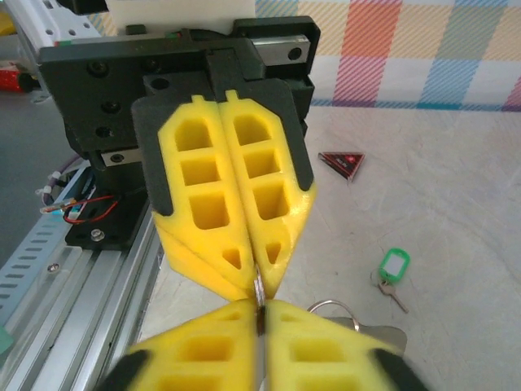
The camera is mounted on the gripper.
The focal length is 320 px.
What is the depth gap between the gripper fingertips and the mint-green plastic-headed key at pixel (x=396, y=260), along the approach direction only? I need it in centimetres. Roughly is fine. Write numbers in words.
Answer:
Nineteen centimetres
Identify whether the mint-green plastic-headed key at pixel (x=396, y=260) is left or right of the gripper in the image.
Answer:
Right
